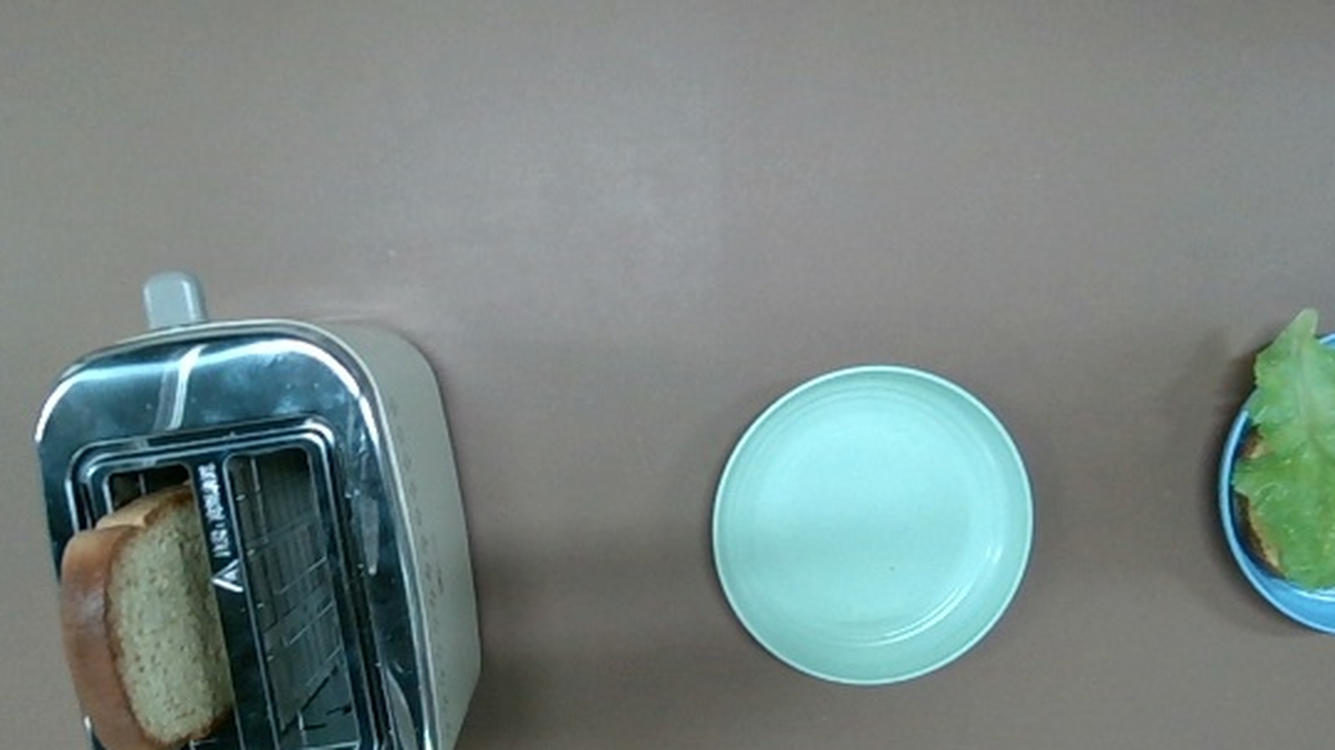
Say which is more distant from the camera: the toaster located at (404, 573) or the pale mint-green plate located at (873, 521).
the pale mint-green plate
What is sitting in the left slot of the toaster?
A slice of bread is in the left slot.
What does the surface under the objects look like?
It is a plain, brownish-grey flat surface.
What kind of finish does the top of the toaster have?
Shiny, reflective metal
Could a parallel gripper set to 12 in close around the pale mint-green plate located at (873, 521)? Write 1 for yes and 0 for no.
1
